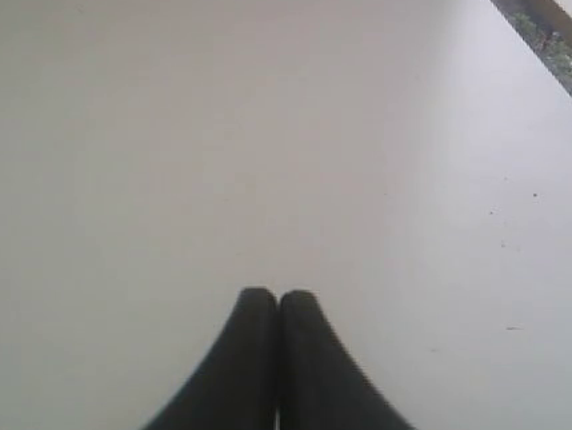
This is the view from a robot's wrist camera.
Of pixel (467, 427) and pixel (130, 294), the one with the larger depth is pixel (130, 294).
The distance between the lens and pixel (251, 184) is 0.406 metres.
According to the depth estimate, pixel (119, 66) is 0.523 metres from the camera.
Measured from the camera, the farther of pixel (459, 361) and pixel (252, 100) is pixel (252, 100).
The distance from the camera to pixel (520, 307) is 0.334 metres.
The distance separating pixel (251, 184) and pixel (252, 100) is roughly 0.104 metres.
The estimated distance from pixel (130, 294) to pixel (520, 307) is 0.195 metres.
